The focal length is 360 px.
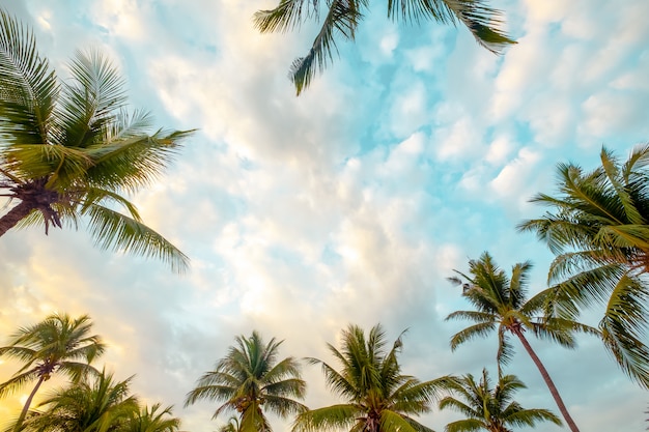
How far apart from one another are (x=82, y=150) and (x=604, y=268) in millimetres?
14096

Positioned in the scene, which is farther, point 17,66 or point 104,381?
point 104,381

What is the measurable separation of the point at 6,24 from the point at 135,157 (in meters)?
3.03

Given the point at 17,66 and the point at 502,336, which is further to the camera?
the point at 502,336

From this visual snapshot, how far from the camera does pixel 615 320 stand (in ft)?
33.0

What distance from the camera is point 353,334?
19328mm

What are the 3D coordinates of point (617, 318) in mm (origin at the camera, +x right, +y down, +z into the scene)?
(8071, 2829, 9922)

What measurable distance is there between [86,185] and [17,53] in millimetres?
2708

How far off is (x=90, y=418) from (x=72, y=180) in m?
10.5

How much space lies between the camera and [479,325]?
20.0 m

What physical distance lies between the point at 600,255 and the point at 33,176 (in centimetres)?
1456

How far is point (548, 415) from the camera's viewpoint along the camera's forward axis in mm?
20422

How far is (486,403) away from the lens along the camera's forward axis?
2281cm

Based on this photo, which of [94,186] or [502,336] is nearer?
[94,186]

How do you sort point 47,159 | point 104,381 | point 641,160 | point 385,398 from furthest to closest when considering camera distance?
point 385,398
point 104,381
point 641,160
point 47,159

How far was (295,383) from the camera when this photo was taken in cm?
2350

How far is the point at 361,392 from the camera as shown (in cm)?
1794

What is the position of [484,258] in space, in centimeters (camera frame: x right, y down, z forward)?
(919, 244, 2066)

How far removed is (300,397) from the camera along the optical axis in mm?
23484

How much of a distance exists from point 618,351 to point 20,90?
51.3ft

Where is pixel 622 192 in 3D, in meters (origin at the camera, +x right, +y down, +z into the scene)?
(8.23, -0.66, 9.95)

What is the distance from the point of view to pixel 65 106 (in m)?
7.73

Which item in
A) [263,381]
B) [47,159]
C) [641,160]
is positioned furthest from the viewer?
[263,381]
